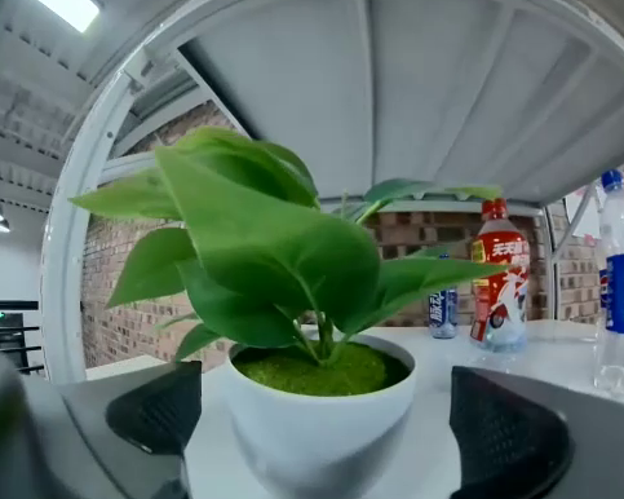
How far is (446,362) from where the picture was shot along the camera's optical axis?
0.239m

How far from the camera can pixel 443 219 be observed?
0.579m

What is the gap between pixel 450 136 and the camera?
307 mm

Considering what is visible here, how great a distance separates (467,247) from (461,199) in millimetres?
158

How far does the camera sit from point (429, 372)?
0.217 meters

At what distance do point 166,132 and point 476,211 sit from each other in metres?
1.870

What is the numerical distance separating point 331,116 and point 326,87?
60mm

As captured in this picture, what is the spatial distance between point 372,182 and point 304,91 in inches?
12.71

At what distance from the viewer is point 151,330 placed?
840 mm

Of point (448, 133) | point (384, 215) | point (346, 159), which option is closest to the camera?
point (448, 133)

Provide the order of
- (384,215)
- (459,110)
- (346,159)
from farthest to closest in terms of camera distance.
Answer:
1. (384,215)
2. (346,159)
3. (459,110)

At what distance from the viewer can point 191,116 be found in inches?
43.04

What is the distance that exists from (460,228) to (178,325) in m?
1.230

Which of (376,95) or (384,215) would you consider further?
(384,215)

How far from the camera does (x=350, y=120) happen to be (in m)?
0.312

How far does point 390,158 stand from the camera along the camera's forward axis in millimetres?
407

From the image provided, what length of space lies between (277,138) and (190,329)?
0.847 m

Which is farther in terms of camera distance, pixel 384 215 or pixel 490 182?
pixel 384 215

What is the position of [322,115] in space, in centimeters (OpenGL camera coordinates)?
(1.6, 22.9, -30.4)

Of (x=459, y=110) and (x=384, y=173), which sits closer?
(x=459, y=110)

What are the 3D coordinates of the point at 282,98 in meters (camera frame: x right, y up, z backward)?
(-0.048, 0.236, -0.269)

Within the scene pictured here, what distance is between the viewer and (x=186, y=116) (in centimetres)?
111.5

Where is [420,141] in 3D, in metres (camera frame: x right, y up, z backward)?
(0.214, 0.222, -0.340)
